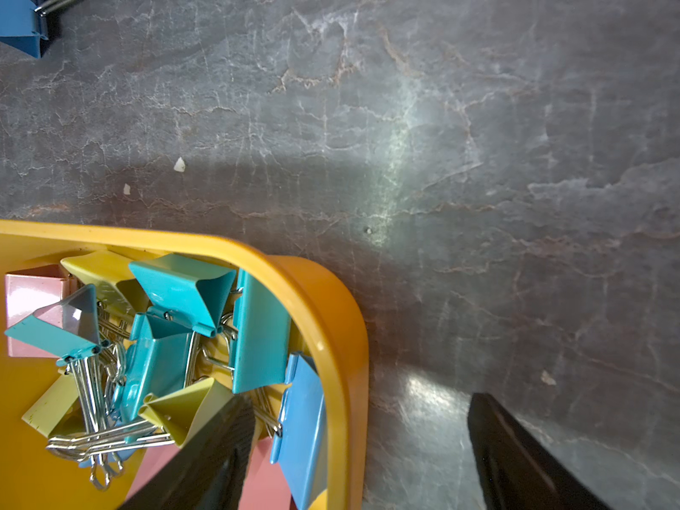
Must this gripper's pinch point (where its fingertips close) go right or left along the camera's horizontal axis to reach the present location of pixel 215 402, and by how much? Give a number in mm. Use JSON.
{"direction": "left", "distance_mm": 61}

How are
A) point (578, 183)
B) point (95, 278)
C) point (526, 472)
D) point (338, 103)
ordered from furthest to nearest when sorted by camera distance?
point (95, 278)
point (338, 103)
point (578, 183)
point (526, 472)

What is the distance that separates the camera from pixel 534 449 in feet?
0.293

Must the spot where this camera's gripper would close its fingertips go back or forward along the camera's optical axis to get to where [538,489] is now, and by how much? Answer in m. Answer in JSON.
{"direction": "back", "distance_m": 0.036}

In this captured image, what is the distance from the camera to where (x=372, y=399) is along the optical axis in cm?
14.2

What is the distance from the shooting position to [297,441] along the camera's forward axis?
0.130 meters

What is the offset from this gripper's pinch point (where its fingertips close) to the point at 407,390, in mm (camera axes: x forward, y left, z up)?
(40, -26, -11)

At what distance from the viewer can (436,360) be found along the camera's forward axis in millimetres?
130

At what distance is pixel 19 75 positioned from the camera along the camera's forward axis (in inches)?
9.47

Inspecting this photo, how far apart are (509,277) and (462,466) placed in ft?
0.272

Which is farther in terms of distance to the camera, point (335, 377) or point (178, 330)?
point (178, 330)

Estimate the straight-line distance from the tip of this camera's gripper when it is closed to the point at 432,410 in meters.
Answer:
0.055

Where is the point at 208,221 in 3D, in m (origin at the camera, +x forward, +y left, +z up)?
(0.176, 0.078, 0.019)

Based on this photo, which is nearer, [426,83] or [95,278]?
[426,83]

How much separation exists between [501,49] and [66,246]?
0.254 metres

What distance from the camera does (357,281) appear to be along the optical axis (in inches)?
5.63

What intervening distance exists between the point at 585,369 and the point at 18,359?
0.302 metres

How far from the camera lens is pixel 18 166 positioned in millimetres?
245

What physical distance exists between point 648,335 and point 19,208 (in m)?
0.408

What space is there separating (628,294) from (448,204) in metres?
0.074

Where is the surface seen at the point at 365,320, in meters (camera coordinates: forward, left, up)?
(0.142, -0.013, -0.030)

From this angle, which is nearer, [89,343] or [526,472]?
[526,472]

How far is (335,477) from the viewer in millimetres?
78

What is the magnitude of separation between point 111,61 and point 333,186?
184 millimetres

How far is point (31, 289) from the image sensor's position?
0.178 meters

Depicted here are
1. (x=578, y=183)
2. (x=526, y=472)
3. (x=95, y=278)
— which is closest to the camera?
(x=526, y=472)

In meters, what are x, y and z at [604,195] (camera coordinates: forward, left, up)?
(0.104, -0.102, 0.022)
